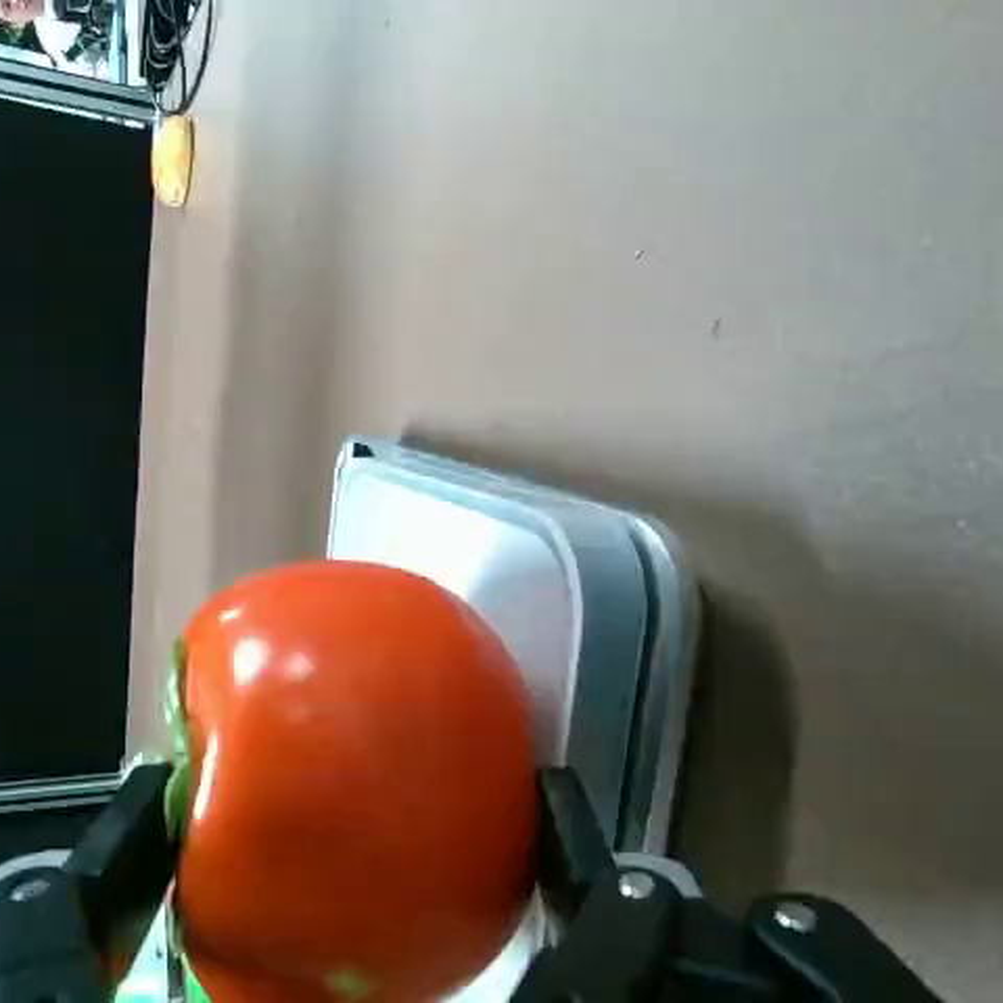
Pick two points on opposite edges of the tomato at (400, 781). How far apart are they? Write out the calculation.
Real size ~ 5.3 cm
Edges: (191, 781), (533, 781)
Apparent size = 533 - 191 = 342 px
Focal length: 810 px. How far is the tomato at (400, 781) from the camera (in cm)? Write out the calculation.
Depth = focal length * real size / apparent size = 810 * 5.3 / 342 = 12.6 cm
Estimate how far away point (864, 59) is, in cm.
13.5
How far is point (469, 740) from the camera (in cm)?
12.3
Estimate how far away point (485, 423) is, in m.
0.25
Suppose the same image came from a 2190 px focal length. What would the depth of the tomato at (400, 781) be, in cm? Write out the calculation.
Depth = focal length * real size / apparent size = 2190 * 5.3 / 342 = 33.9 cm
